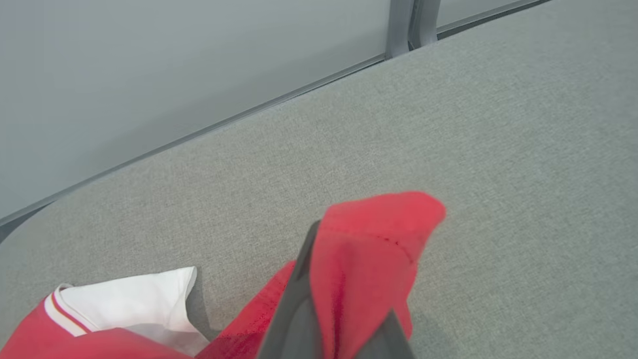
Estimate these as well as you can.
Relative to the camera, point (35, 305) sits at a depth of 0.30m.
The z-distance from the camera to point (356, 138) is 0.31m.
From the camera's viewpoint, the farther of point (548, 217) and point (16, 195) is point (16, 195).
